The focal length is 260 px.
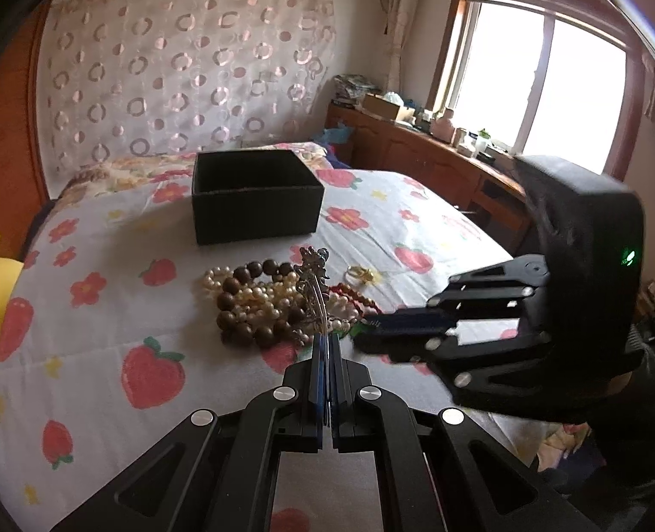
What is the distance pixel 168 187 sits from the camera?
1.029ft

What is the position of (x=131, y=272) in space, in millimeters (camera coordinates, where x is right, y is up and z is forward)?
(-180, -4, 194)

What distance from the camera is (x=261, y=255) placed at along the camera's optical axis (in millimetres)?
245

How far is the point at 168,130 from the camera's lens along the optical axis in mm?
1498

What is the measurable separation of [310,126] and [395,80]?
0.843 meters

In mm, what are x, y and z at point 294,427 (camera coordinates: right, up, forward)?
(-10, -48, 68)

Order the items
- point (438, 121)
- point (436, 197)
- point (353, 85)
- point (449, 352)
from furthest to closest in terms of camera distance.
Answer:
1. point (353, 85)
2. point (438, 121)
3. point (436, 197)
4. point (449, 352)

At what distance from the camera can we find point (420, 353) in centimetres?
12.6

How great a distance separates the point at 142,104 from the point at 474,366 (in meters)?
2.145

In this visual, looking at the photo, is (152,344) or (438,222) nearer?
(152,344)

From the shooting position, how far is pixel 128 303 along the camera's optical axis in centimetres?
17.0

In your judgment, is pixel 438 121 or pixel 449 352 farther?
pixel 438 121

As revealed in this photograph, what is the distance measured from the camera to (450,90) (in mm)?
1573

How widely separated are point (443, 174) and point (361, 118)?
83.6cm

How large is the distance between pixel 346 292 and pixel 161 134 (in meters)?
2.033

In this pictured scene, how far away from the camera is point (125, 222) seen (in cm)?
24.5

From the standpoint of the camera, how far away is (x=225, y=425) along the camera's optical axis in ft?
0.220
